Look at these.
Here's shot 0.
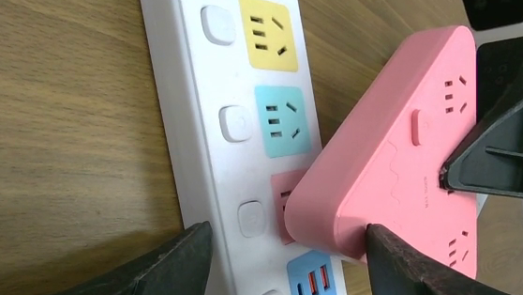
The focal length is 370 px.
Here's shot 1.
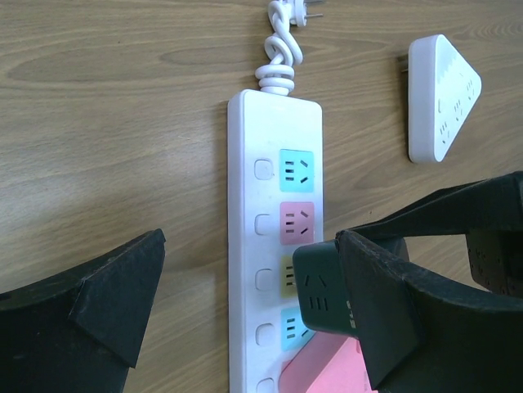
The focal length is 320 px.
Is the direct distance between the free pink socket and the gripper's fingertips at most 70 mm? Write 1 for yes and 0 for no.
0
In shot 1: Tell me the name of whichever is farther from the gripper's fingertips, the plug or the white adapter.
white adapter
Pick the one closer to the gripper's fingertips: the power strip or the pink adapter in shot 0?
pink adapter
